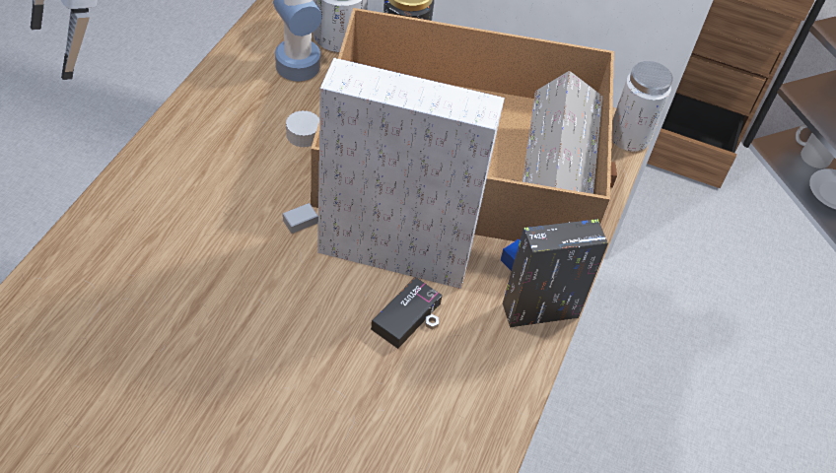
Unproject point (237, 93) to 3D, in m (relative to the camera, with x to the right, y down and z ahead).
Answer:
(-0.281, -0.223, 1.507)

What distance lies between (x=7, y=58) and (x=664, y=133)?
5.754 feet

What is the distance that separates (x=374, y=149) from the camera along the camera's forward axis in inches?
45.10

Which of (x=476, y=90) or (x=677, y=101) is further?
(x=677, y=101)

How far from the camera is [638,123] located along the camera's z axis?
145.3 centimetres

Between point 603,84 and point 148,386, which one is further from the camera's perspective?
point 603,84

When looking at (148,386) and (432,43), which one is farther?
(432,43)

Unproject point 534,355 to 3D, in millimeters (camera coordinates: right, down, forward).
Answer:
(151, 154, 1260)

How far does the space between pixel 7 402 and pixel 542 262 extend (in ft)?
2.163

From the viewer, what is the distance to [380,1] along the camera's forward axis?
2.082 metres

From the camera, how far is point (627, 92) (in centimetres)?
143.2

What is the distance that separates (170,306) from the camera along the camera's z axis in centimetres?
125.5

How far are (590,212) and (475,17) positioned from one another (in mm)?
828

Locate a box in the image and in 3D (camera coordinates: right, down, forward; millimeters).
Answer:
(406, 312), at (-15, 99, 1255)

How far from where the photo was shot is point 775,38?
2244mm

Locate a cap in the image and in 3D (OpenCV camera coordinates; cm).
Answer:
[302, 128], at (-17.1, -16.0, 143.8)

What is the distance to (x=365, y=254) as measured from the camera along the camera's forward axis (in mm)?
1307

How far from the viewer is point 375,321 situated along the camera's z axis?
4.076ft

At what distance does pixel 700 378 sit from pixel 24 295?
1498mm
